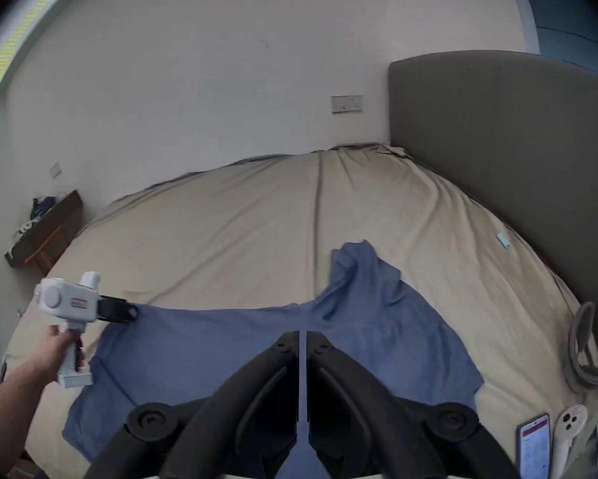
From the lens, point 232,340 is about 30.5 cm away.
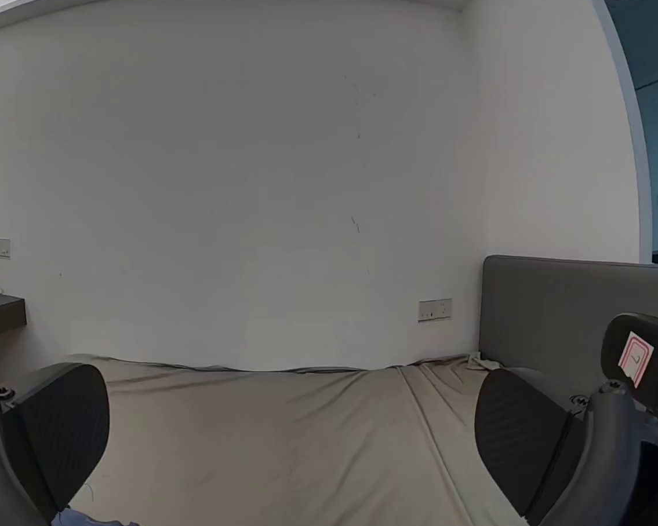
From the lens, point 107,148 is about 117.2 cm away.
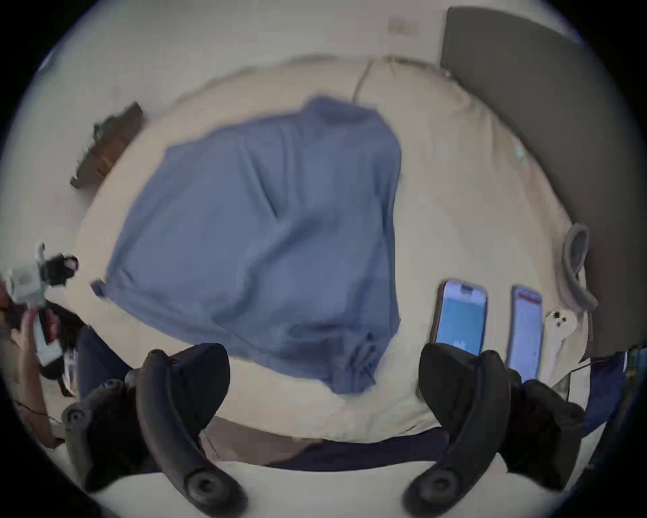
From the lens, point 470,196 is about 25.4 cm away.
